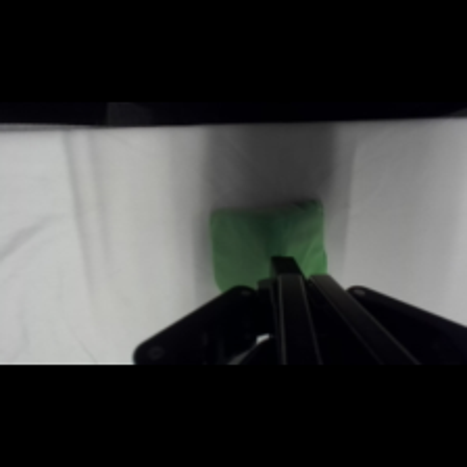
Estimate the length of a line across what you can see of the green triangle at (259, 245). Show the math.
Physical span ≈ 9.3 cm
Edge pixels: (214, 250), (324, 240)
Apparent span = √((324 - 214)² + (250 - 240)²) = 110 px
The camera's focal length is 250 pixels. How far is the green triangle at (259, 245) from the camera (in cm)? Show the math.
Depth = focal length × physical span / apparent span = 250 × 9.3 / 110 = 21.1 cm
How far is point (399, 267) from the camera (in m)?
0.23
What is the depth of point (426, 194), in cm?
21.7
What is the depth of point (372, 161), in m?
0.21
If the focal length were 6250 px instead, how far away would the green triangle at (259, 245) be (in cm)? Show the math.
Depth = focal length × physical span / apparent span = 6250 × 9.3 / 110 = 528.4 cm
